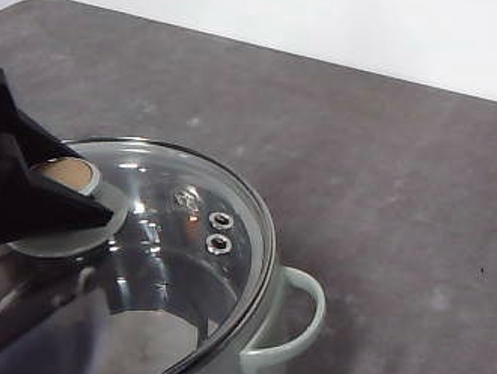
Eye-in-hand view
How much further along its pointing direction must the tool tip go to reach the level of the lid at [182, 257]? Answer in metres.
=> 0.328 m.
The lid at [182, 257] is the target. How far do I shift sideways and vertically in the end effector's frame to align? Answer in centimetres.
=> 11.8 cm left, 17.9 cm down.
